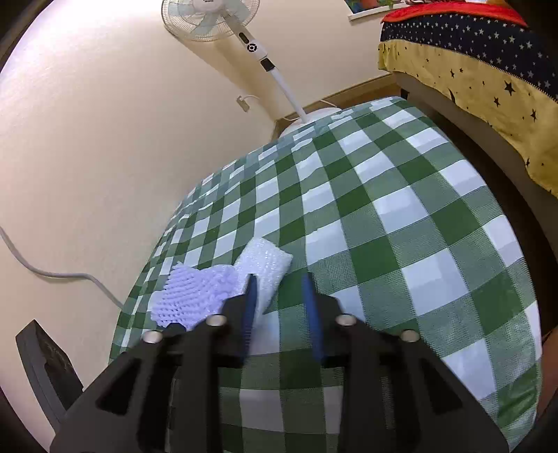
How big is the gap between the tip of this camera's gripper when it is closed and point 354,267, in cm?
4.9

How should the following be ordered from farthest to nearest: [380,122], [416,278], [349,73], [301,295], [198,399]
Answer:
[349,73], [380,122], [301,295], [416,278], [198,399]

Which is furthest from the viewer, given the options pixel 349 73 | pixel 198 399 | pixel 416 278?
pixel 349 73

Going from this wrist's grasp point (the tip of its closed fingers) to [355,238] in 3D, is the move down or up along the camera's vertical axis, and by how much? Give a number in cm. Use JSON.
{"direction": "up", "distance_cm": 3.0}

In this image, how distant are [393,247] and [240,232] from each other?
6.57 inches

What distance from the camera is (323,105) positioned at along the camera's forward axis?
1092 millimetres

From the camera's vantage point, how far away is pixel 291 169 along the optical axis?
253 mm

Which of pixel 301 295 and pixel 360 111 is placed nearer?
pixel 301 295

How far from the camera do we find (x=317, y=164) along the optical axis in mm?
227

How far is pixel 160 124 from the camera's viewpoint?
0.47 m

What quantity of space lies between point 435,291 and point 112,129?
1.889 feet

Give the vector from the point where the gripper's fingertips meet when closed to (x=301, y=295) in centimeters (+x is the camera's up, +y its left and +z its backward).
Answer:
(-0.9, -1.4, -1.2)

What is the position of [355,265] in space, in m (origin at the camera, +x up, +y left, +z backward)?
(-0.023, -0.049, -0.131)

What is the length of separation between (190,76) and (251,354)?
35.72 inches

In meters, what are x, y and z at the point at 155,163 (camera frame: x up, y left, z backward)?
(0.157, 0.294, -0.432)

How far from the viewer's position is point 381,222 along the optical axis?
0.14 metres

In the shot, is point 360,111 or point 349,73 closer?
point 360,111

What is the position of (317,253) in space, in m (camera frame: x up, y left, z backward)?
(-0.017, -0.028, -0.155)

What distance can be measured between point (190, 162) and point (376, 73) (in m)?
1.18

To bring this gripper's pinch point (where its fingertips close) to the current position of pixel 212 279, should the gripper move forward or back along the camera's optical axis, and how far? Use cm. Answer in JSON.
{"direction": "forward", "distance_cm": 3.6}

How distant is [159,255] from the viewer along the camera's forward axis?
0.34 meters

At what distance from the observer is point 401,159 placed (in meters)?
0.16

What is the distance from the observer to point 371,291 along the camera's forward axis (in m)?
0.12

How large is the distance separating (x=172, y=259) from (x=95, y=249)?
0.517 ft

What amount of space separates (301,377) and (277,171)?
23.1 centimetres

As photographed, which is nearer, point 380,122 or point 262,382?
point 262,382

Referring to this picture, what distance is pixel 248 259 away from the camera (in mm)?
169
